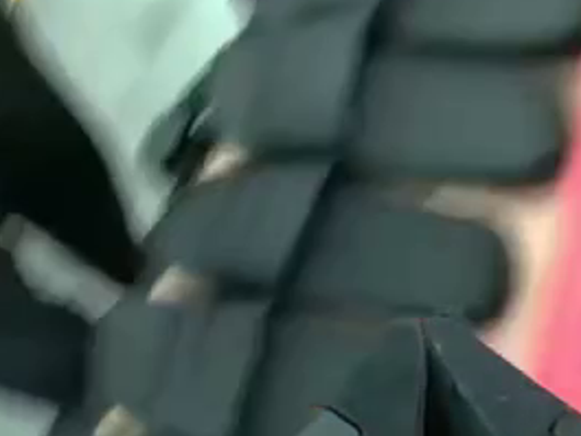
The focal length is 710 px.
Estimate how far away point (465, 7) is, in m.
0.53
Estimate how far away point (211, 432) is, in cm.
40.1
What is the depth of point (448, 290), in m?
0.45
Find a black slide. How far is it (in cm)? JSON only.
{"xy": [292, 235], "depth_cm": 44.6}
